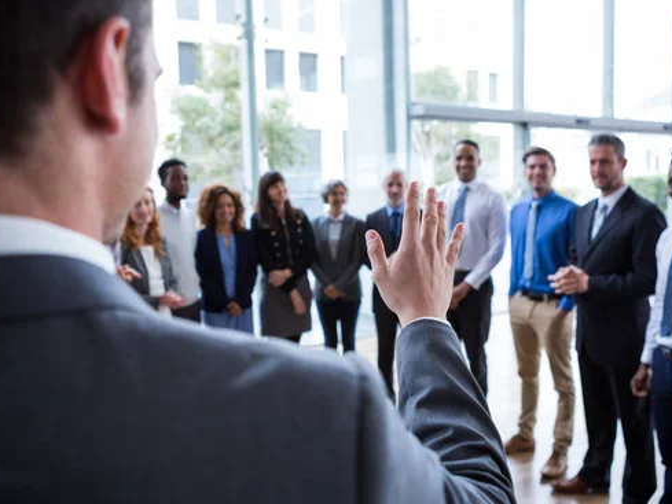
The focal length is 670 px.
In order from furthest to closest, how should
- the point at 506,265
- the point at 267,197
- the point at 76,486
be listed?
the point at 506,265, the point at 267,197, the point at 76,486

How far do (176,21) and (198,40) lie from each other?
264mm

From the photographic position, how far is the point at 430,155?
7.43 meters

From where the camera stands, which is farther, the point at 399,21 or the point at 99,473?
the point at 399,21

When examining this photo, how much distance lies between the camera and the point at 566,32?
26.6 feet

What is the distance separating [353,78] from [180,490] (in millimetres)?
7265

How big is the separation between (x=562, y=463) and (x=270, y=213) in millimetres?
2550

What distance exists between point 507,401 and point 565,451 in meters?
1.20

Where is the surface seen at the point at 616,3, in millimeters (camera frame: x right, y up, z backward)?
(3299, 2927, -7835)

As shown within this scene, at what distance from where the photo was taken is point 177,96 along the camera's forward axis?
6.07m

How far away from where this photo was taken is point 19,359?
0.42 m

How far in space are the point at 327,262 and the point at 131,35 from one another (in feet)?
15.1

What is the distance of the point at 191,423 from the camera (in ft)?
1.42

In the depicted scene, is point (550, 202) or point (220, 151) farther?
point (220, 151)

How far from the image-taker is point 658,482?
3.47m

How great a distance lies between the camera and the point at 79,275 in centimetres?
45

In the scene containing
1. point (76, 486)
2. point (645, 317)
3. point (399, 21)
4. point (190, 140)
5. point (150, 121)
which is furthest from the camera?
point (399, 21)

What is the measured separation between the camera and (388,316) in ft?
15.9

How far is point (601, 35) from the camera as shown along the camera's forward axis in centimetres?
809

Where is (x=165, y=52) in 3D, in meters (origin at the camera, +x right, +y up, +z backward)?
(-1.51, 1.77, -6.00)

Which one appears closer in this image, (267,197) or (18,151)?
(18,151)

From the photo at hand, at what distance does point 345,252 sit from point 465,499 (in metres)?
4.56

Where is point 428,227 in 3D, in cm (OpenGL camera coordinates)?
(12, 3, -86)
